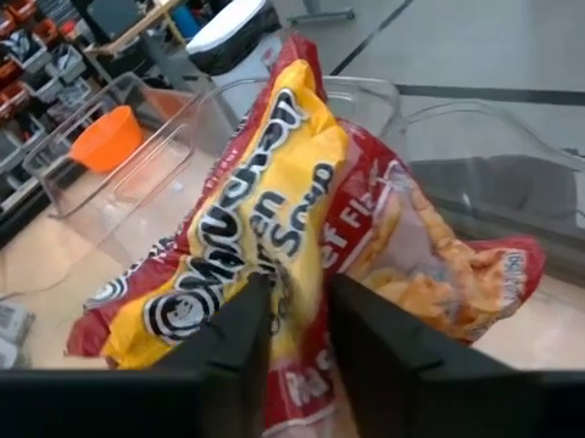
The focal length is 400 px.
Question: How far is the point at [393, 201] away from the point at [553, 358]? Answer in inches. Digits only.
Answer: 5.0

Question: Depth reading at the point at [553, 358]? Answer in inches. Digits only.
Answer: 7.1

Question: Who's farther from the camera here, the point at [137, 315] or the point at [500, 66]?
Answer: point at [500, 66]

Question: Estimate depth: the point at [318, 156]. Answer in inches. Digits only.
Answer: 4.1

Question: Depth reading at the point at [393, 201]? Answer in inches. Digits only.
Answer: 4.4

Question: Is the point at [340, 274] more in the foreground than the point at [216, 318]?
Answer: no

